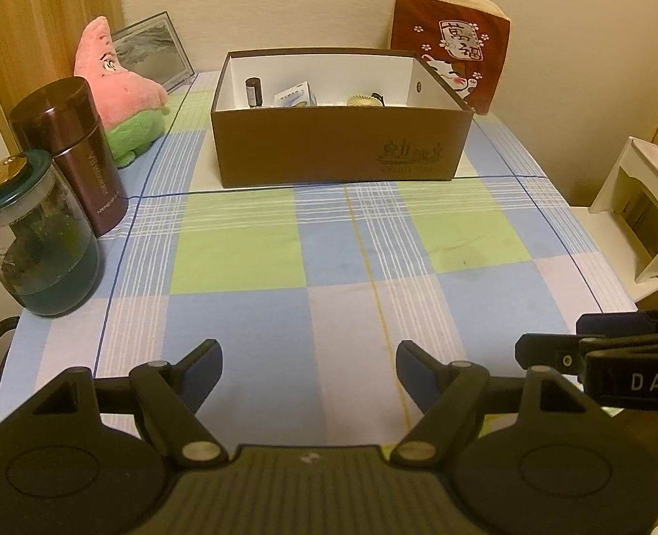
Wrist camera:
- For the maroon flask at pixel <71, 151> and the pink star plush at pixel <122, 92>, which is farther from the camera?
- The pink star plush
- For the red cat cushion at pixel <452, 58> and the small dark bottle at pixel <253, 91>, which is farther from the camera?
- The red cat cushion
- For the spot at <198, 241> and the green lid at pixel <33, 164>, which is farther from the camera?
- The spot at <198, 241>
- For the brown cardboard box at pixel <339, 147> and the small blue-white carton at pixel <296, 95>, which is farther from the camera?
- The small blue-white carton
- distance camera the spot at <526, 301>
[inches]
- 15.4 in
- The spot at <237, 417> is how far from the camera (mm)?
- 296 mm
